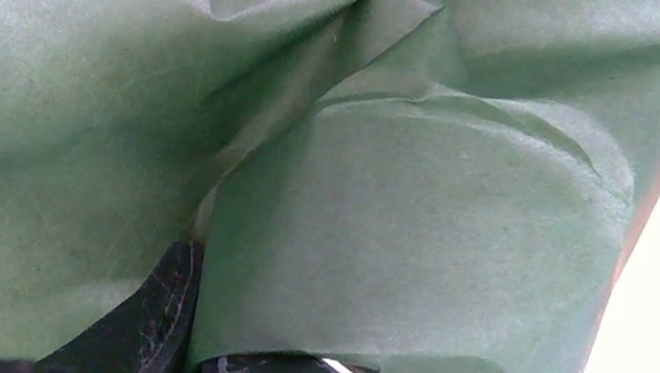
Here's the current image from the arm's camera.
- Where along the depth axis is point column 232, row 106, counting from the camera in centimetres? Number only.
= 19.2
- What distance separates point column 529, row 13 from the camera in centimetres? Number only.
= 20.6
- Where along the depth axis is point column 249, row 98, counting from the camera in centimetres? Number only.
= 19.2
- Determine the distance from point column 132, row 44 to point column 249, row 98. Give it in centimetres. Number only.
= 4.0
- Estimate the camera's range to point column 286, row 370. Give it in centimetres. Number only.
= 7.7
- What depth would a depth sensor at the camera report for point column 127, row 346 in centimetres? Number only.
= 8.1
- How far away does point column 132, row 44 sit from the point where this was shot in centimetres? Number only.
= 17.4
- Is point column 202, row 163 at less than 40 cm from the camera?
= Yep
